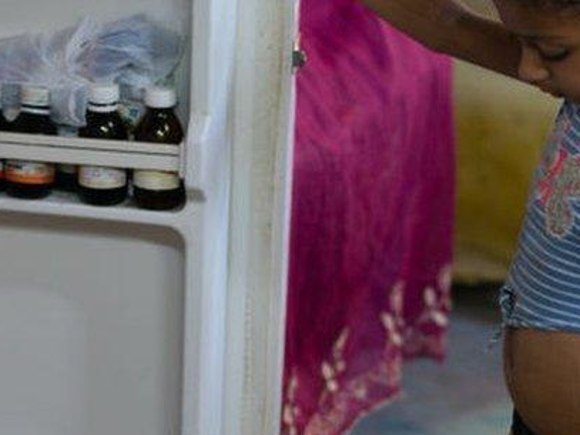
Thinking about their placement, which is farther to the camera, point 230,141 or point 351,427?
point 351,427

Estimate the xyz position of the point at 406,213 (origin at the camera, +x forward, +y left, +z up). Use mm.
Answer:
(2727, -230, 9)

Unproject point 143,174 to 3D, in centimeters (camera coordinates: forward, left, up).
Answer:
(163, 17, 5)

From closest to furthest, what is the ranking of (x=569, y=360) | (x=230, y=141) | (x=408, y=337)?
(x=569, y=360), (x=230, y=141), (x=408, y=337)

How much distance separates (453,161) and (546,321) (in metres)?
1.57

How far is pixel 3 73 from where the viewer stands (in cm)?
171

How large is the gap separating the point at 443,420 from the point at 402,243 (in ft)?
1.16

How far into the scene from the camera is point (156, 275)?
176cm

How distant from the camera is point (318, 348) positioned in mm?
2400

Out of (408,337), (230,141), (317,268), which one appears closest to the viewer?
(230,141)

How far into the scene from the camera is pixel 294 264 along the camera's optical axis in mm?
2280

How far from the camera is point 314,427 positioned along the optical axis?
2.43 meters

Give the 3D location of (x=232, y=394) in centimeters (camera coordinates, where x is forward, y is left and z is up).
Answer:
(184, 8, -23)

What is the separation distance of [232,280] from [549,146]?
1.68ft

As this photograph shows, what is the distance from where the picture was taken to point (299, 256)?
2291mm

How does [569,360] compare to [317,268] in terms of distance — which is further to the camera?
[317,268]

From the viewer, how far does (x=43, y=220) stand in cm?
178

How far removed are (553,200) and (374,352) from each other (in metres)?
1.29

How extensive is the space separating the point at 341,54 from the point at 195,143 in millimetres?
1062

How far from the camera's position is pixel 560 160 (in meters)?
1.40

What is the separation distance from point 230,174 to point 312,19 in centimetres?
93

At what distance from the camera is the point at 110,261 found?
178 centimetres
